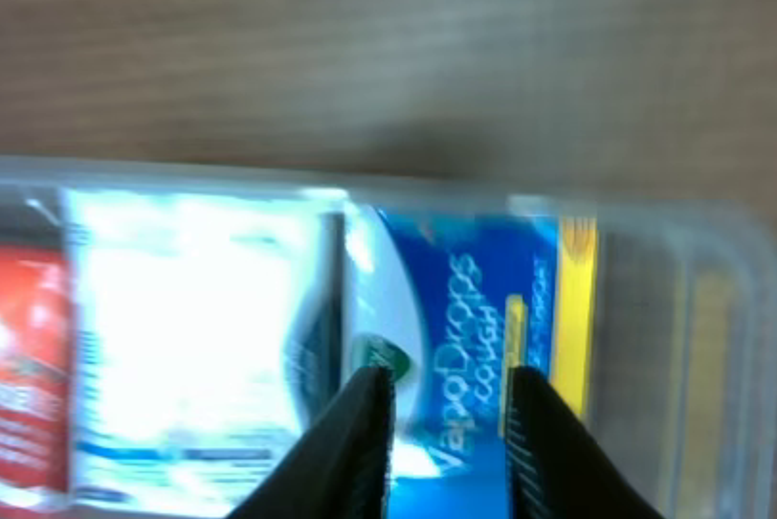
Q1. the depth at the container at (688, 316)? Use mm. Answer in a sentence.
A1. The camera is separated from the container at (688, 316) by 234 millimeters.

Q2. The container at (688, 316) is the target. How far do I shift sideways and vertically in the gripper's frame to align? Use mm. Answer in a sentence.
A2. To center the container at (688, 316) on the tool axis, the gripper moves 93 millimeters right and 75 millimeters down.

